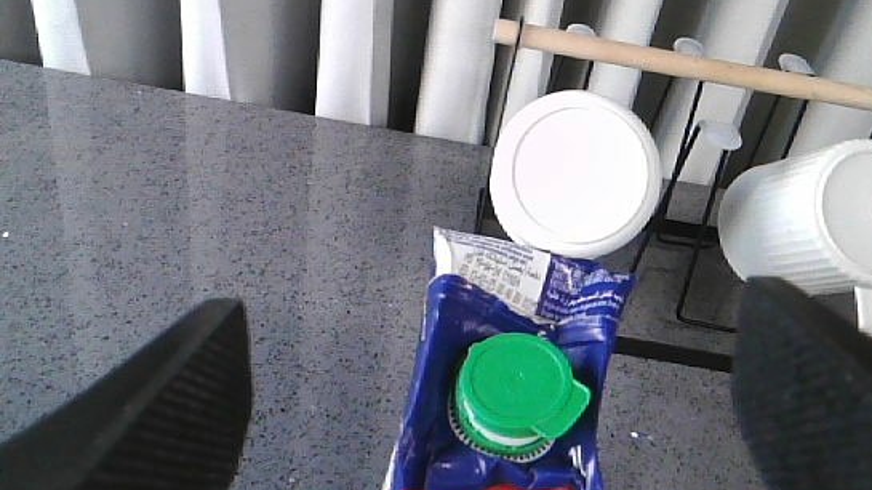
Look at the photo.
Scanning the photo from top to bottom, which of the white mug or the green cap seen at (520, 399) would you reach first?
The white mug.
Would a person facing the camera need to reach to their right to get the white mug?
No.
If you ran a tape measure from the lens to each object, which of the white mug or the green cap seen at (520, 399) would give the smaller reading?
The green cap.
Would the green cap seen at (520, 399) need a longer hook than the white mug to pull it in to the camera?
No.
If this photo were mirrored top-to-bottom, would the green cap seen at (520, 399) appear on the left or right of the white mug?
Left.
